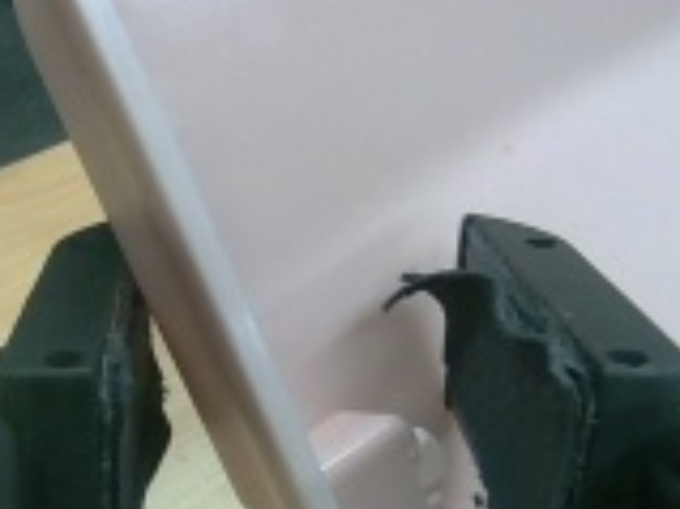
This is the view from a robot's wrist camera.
For the log: distance between the lid at <617, 44> and the surface at <215, 40>?
Answer: Just about 8.8 cm.
Which of the surface at <215, 40> or the lid at <617, 44> is the shorter distance from the camera?
Answer: I'd say the surface at <215, 40>.
Tell me the distance between the camera and the surface at <228, 151>.
Answer: The camera is 12.4 cm from the surface at <228, 151>.
How far off is the surface at <562, 314> from whoever took this picture?
Answer: I'd say 9.2 cm.
